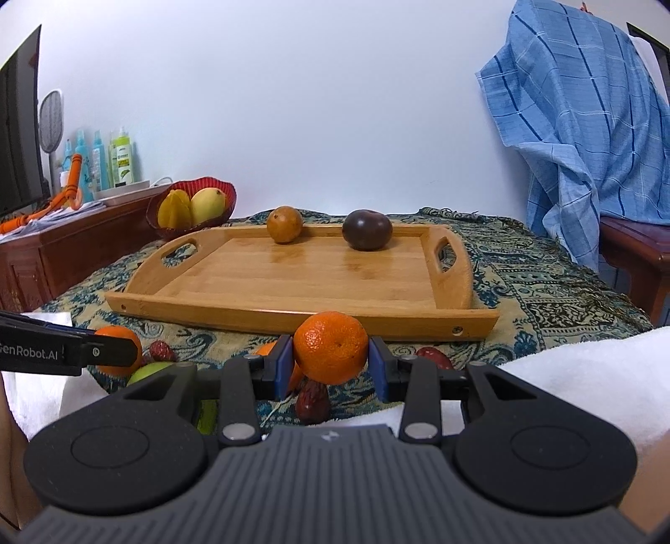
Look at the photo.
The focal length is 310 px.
<question>Which is farther away in this picture, the tray at pixel <293, 312> or the spot at pixel <323, 111>?
(A) the spot at pixel <323, 111> (B) the tray at pixel <293, 312></question>
<answer>(A)</answer>
<question>Is the spot at pixel <538, 376> nearer to the camera than the spot at pixel <586, 250>, or the other way round?
(A) the spot at pixel <538, 376> (B) the spot at pixel <586, 250></question>
<answer>(A)</answer>
<question>how far is it the spot at pixel <163, 78> to the tray at pixel <293, 312>
(A) 531 millimeters (B) 963 millimeters (C) 1746 millimeters</question>
<answer>(B)</answer>
